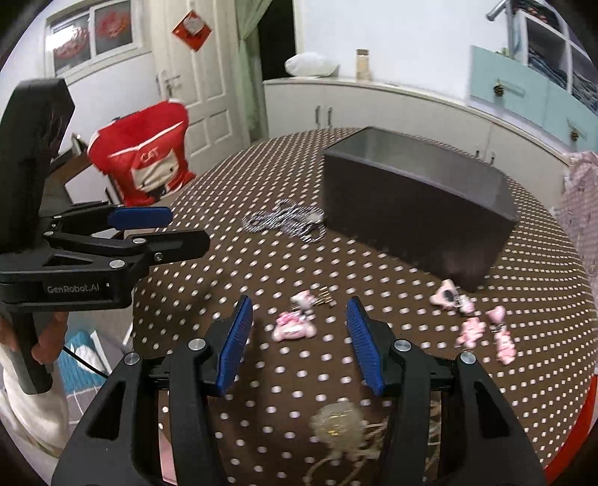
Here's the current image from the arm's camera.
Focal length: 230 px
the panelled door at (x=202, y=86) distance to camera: 144.7 centimeters
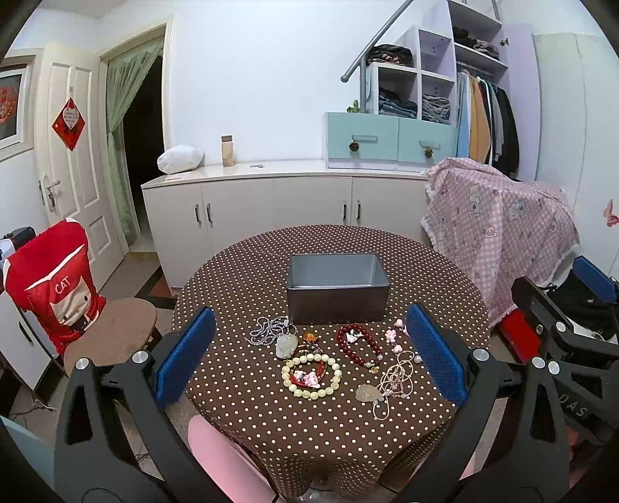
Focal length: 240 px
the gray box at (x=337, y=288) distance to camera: 30.6 centimeters
